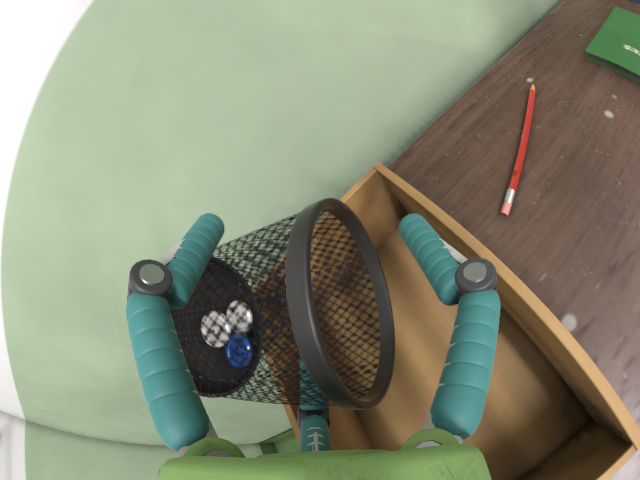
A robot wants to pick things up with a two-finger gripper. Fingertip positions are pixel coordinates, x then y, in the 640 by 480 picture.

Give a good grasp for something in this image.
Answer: [[510, 137], [539, 142]]

